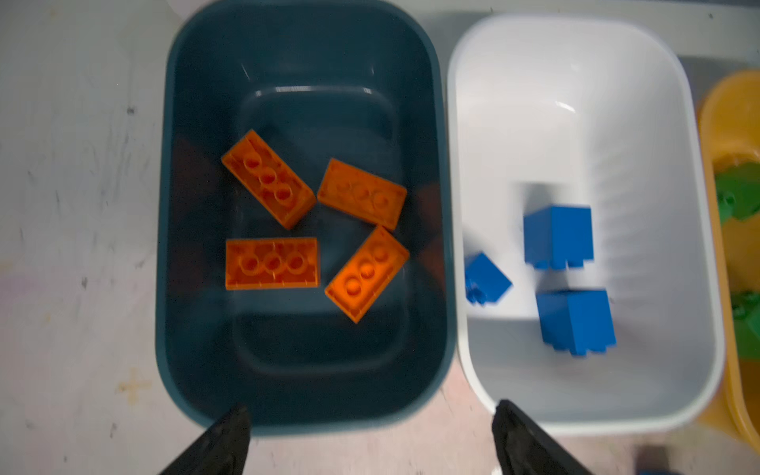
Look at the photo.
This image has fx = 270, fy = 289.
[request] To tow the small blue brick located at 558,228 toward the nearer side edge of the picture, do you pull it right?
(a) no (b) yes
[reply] b
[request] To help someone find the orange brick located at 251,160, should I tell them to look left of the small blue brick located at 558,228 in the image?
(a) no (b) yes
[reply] b
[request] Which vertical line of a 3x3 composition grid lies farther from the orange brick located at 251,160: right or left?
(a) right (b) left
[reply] a
